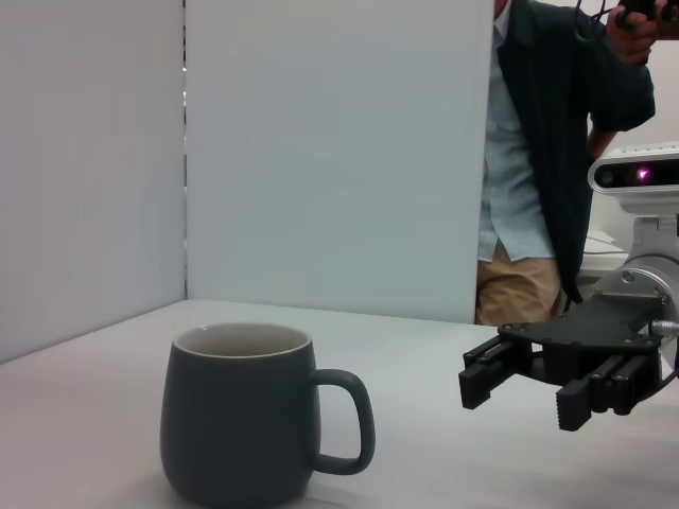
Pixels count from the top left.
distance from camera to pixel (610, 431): 19.1 in
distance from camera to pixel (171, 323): 29.7 in
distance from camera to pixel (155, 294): 32.1 in
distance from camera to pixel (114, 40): 27.8 in
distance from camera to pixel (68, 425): 18.6 in
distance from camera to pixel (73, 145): 26.0 in
